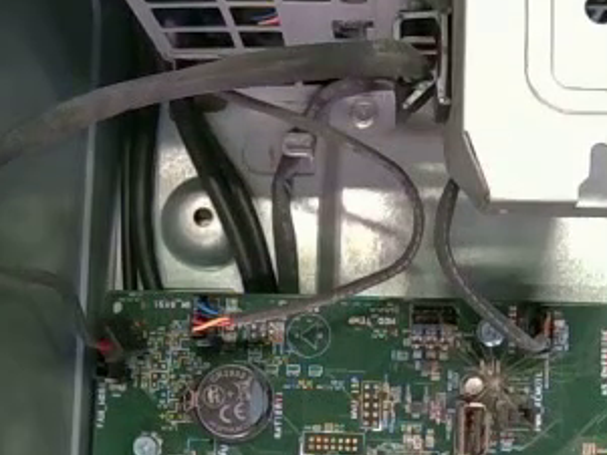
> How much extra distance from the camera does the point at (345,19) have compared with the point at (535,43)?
It's 0.05 m farther away.
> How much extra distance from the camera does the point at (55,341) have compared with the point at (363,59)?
It's 0.05 m farther away.
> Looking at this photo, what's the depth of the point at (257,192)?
0.25 m or so.
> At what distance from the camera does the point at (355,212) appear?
The depth is 0.24 m.
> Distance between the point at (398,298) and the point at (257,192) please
About 0.06 m, straight-line.
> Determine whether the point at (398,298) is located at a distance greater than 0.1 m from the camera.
yes
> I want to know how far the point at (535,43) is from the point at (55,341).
Around 0.13 m, point to point.
